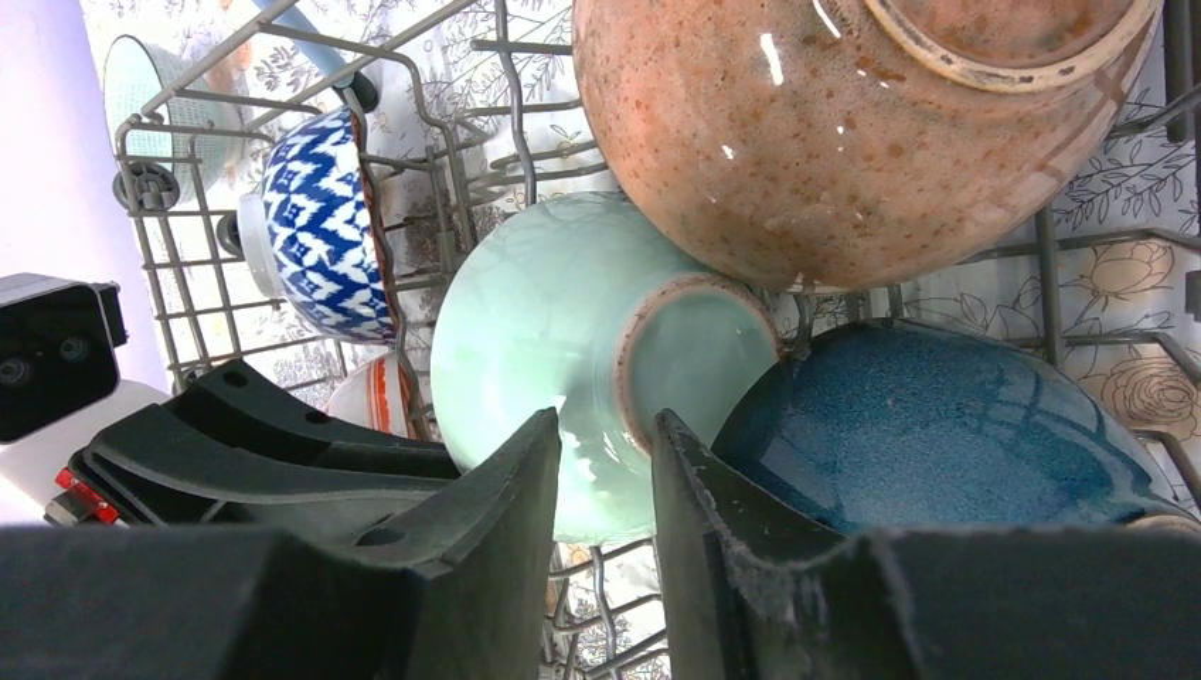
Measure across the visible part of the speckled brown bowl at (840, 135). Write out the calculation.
Real span ~ 10.3 cm
Edge pixels: (599, 145), (1096, 145)
Span in the image = 1096 - 599 = 497 px
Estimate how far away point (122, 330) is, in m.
0.214
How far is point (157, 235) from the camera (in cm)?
52.3
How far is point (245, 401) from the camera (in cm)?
20.8
